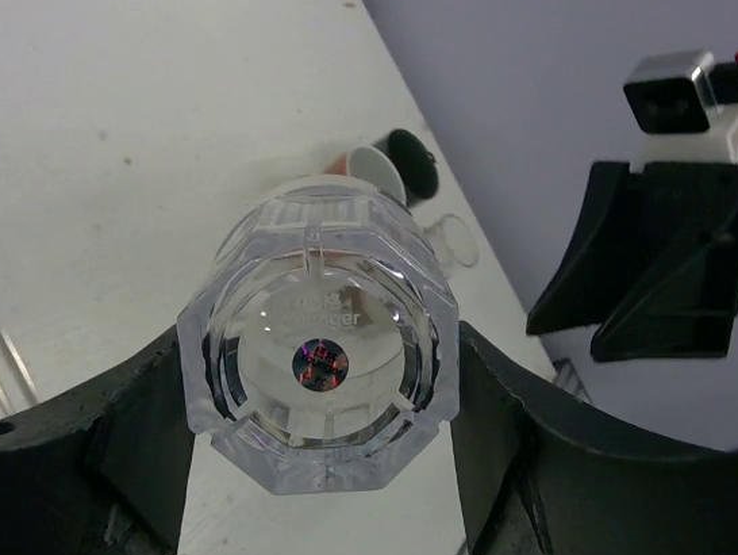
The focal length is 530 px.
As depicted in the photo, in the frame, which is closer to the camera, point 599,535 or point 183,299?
point 599,535

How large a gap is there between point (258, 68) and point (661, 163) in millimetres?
453

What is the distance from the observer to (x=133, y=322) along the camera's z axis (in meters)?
0.40

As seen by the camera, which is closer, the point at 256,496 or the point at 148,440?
the point at 148,440

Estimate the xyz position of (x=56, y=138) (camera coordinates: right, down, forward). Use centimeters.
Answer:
(-24.4, -10.8, 39.8)

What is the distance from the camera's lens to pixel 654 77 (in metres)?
0.29

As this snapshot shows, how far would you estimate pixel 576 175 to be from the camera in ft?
2.66

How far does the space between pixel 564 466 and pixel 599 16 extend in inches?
31.87

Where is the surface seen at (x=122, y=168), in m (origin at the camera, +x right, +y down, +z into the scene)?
(-0.207, -0.091, 0.432)

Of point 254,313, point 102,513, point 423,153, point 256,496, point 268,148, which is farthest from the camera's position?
point 423,153

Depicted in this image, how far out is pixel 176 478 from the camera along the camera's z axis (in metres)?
0.12

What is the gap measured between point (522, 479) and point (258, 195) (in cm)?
47.6

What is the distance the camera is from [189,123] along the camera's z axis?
500 millimetres

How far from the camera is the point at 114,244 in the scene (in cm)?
40.6

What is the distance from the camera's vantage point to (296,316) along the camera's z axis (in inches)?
4.80

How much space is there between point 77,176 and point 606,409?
873 millimetres

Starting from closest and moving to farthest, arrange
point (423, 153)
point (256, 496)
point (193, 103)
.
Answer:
point (256, 496) → point (193, 103) → point (423, 153)

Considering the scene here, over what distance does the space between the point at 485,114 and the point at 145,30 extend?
53.9 centimetres

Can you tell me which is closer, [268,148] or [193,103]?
[193,103]

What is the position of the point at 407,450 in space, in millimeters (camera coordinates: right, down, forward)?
(9, 41, 127)

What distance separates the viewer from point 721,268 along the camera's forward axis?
27.5cm

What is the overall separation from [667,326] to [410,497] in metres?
0.35

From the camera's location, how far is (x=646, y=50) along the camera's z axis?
0.71 metres
